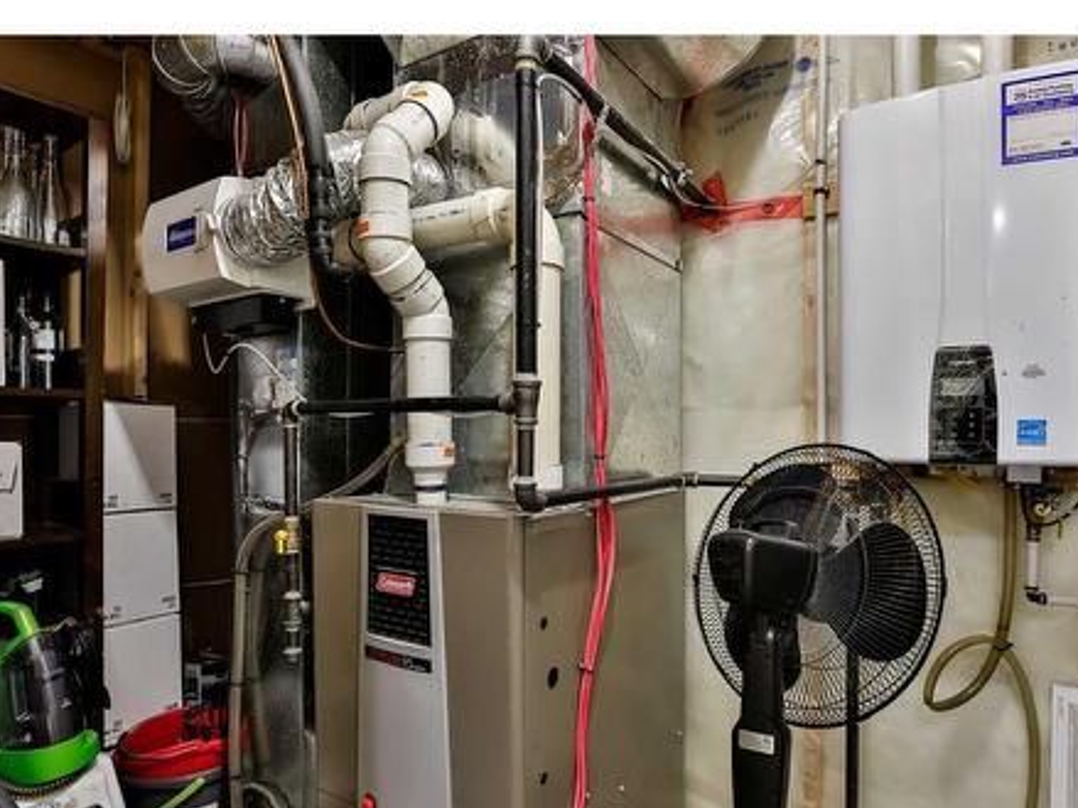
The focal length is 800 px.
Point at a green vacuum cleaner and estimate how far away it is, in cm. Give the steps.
Position in the image: (25, 698)
Opposite edges: (3, 600), (47, 787)
Span in pixels = sqrt((47 - 3)**2 + (787 - 600)**2) = 192 px
True span ~ 31.0 cm
Distance = focal length * true span / span in pixels = 800 * 31.0 / 192 = 129.2 cm
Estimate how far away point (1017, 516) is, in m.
1.30
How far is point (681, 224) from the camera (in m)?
1.63
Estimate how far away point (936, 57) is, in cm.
137.0
